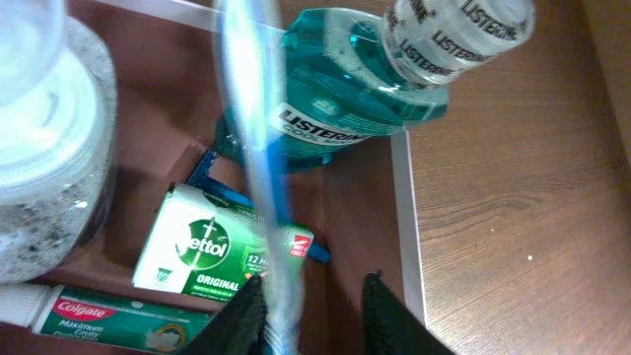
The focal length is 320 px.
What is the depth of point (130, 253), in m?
0.183
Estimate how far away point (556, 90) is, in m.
0.520
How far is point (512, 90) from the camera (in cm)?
44.4
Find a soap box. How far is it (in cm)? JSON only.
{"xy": [204, 252], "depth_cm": 17.1}
